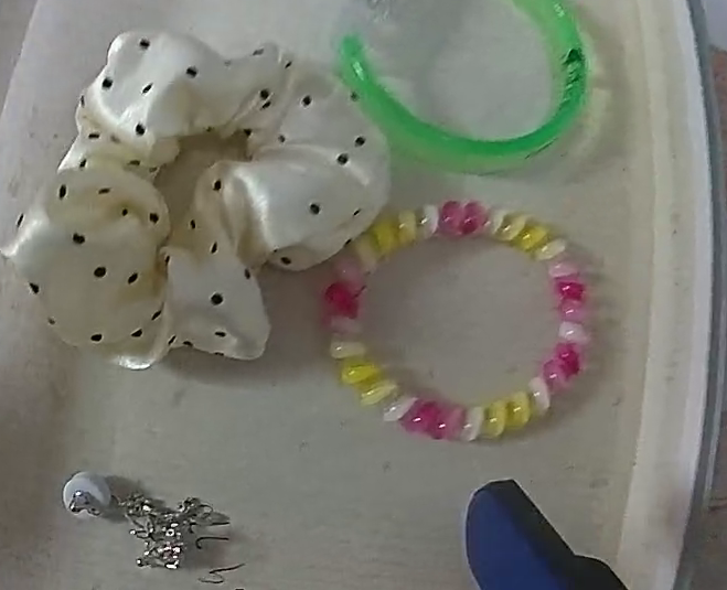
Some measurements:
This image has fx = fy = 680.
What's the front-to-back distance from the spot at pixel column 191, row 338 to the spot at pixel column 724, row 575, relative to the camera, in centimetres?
3.7 cm
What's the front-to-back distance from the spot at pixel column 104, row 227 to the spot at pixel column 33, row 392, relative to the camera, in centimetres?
3.4 cm
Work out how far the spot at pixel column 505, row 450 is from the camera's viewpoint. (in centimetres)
18.1 cm
